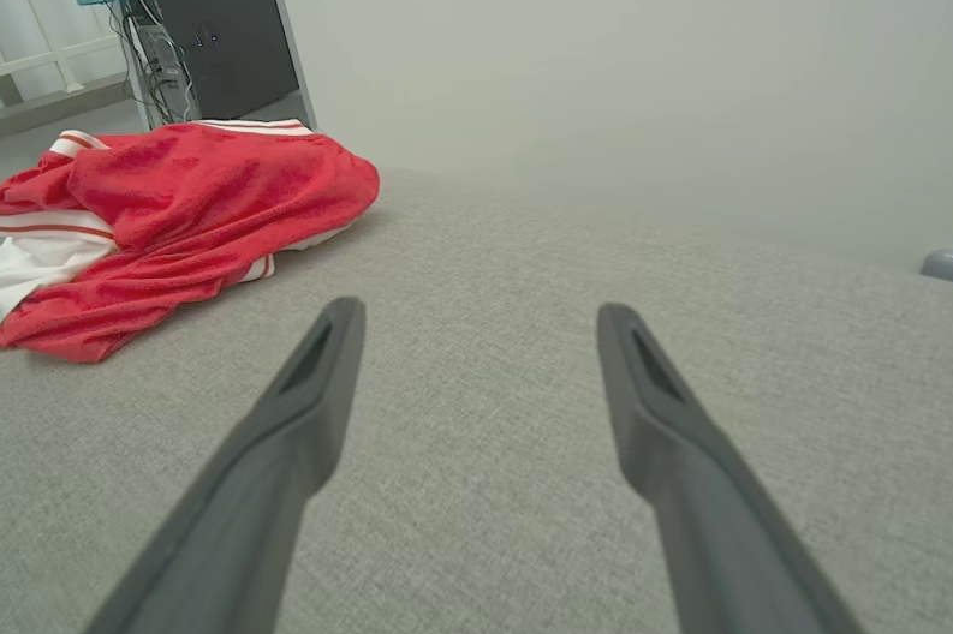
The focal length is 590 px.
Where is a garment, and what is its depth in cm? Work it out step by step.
Location: (146, 217)
Opposite edges: (122, 135), (204, 300)
Span in the image = √((204 - 122)² + (300 - 135)²) = 184 px
Real span ≈ 11.5 cm
Distance = focal length · real span / span in the image = 590 · 11.5 / 184 = 36.9 cm
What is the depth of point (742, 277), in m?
0.33
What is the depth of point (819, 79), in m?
0.54
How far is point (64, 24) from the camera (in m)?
2.55
